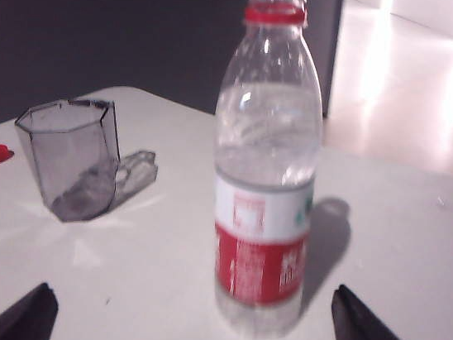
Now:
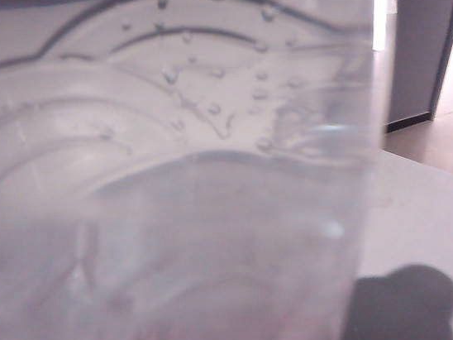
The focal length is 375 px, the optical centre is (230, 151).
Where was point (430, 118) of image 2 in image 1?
[326, 116]
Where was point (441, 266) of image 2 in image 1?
[342, 197]
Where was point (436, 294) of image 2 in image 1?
[340, 209]
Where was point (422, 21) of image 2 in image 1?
[311, 36]
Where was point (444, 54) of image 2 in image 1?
[331, 61]
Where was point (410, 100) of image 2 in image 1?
hidden
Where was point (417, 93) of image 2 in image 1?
hidden
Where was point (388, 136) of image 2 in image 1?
hidden
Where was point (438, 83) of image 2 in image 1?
[330, 86]
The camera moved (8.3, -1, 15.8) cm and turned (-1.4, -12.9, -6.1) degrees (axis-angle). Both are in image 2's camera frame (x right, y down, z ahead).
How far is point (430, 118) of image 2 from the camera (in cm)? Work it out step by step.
Match in image 1: (326, 116)
Lens distortion: small
Corrected for the turn = (326, 116) rotated by (1.4, 12.9, 6.1) degrees = (428, 119)
Parallax in x = 428 − 430 = -2 px, too small to triangulate
Depth ≈ 217.7 cm
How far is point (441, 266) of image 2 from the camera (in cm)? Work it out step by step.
Match in image 1: (342, 197)
Lens distortion: small
Corrected for the turn = (342, 197) rotated by (1.4, 12.9, 6.1) degrees = (436, 209)
Parallax in y = 209 − 266 = -57 px
Pixels from centre = 209 − 151 = 58 px
Depth = (focal length × move down − pixels from centre × move ahead) ÷ parallax = (375 × (-1) − 58 × 15.8) ÷ (-57) = (-375 − 916.4) ÷ (-57) = -1291.4 ÷ (-57) = 22.7 cm
